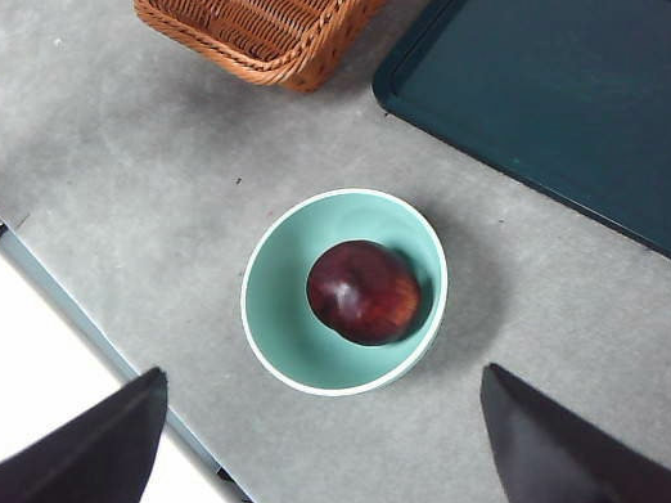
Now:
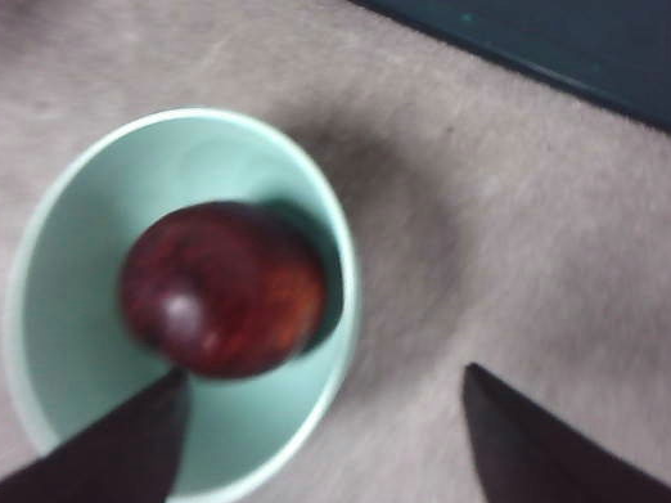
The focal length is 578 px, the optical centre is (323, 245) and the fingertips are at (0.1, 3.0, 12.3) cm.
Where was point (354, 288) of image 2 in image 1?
[441, 297]
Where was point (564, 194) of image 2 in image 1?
[566, 264]
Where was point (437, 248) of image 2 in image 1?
[488, 288]
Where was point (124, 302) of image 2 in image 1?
[311, 287]
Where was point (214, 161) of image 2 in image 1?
[359, 222]
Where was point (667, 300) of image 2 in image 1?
[622, 326]
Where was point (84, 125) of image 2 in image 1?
[264, 196]
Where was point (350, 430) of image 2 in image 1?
[425, 389]
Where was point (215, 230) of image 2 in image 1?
[366, 253]
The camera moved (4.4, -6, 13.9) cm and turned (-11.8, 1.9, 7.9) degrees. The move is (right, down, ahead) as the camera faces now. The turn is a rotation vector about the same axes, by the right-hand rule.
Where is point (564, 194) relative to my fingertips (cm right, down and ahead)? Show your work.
Match in image 1: (566, 264)
Lens distortion: small
Without the rotation = (566, 264) rotated by (11.8, -1.9, -7.9) degrees = (540, 112)
Parallax in y = 112 - 194 = -82 px
Pixels from centre = 112 - 245 = -133 px
Depth = (focal length · move down - pixels from centre · move ahead) / parallax = (578 · (-6) - (-133) · 13.9) / (-82) = (-3468 - (-1848.7)) / (-82) = -1619.3 / (-82) = 19.7 cm
Right of the camera = (x - centre x) · depth / focal length = (564 - 323) · 19.7 / 578 = 8.2 cm
Down from the camera = (y - centre y) · depth / focal length = (194 - 245) · 19.7 / 578 = -1.7 cm
From the fingertips = (right, down, depth) - fingertips = (8.2, -1.7, 19.7) - (0.1, 3.0, 12.3) = (8.1, -4.7, 7.4) cm
Between the fingers? no
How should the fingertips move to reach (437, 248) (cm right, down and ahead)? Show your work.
Match in image 1: (488, 288)
Lens distortion: small
Without the rotation = (488, 288) rotated by (11.8, -1.9, -7.9) degrees = (465, 147)
Parallax in y = 147 - 248 = -101 px
Pixels from centre = 147 - 245 = -98 px
Depth = (focal length · move down - pixels from centre · move ahead) / parallax = (578 · (-6) - (-98) · 13.9) / (-101) = (-3468 - (-1362.2)) / (-101) = -2105.8 / (-101) = 20.8 cm
Right of the camera = (x - centre x) · depth / focal length = (437 - 323) · 20.8 / 578 = 4.1 cm
Down from the camera = (y - centre y) · depth / focal length = (248 - 245) · 20.8 / 578 = 0.1 cm
From the fingertips = (right, down, depth) - fingertips = (4.1, 0.1, 20.8) - (0.1, 3.0, 12.3) = (4.0, -2.9, 8.5) cm
Between the fingers? no
